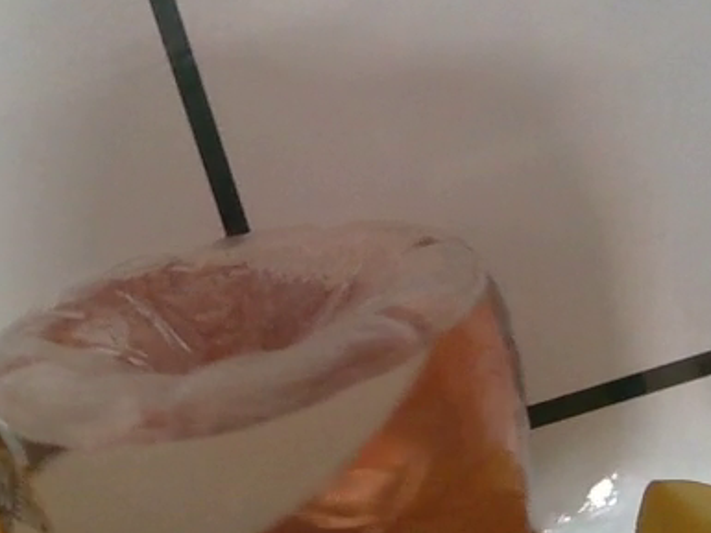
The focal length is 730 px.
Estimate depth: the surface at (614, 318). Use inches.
around 4.7 inches
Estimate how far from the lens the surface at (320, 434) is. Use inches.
around 2.9 inches
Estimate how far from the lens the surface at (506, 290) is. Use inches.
around 4.6 inches
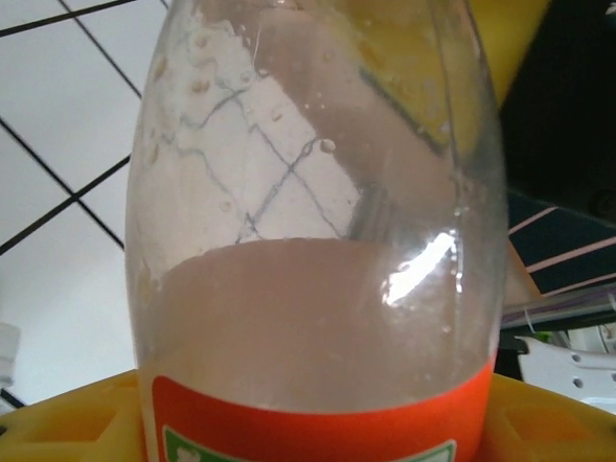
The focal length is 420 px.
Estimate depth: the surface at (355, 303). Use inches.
around 2.4 inches
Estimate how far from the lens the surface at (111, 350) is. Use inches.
around 9.1 inches
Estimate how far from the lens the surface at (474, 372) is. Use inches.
around 2.5 inches
